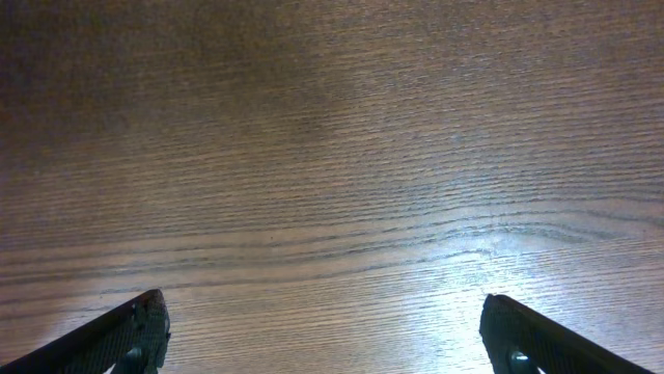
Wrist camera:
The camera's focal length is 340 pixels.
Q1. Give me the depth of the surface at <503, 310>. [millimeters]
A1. 85

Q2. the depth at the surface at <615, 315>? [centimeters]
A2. 18.3

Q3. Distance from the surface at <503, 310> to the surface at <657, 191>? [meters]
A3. 0.149

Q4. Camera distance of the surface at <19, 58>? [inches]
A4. 5.8

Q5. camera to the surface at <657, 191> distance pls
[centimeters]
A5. 16.8

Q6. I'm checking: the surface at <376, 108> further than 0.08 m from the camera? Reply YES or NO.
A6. YES

